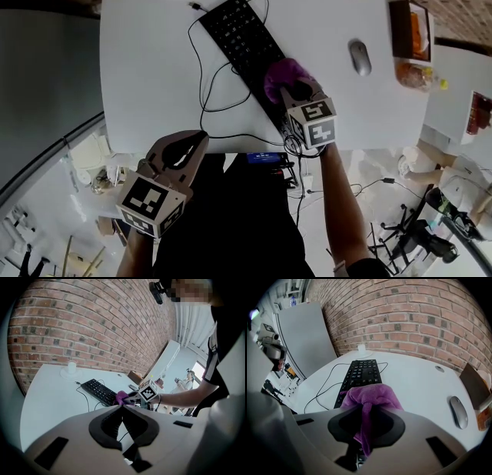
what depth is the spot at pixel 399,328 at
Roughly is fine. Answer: Roughly 0.26 metres.
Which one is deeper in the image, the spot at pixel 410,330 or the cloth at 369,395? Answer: The spot at pixel 410,330.
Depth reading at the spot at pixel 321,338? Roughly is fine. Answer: Roughly 0.49 metres.
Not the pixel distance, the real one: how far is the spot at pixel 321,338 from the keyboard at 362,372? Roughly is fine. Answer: Roughly 0.73 metres.
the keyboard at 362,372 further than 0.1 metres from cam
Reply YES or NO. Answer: YES.
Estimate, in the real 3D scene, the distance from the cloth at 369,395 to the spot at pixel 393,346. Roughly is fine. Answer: Roughly 0.39 metres.
